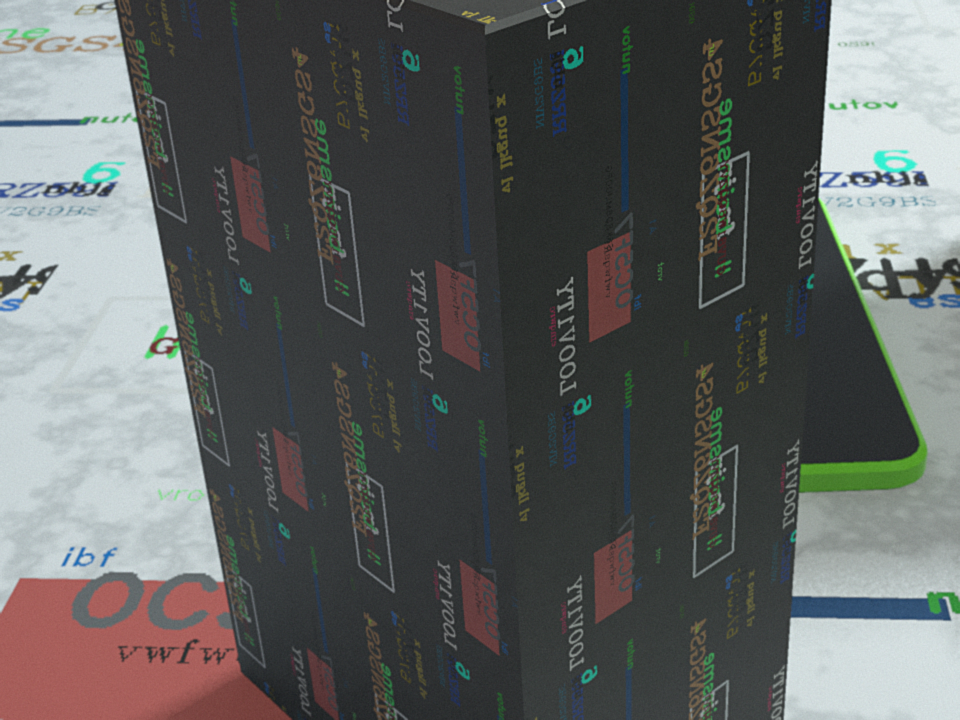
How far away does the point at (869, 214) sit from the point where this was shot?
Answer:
Roughly 48.5 cm
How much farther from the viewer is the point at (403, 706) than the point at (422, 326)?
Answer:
Roughly 5.3 cm
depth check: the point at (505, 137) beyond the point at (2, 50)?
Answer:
Nope
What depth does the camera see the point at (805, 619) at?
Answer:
Roughly 32.1 cm
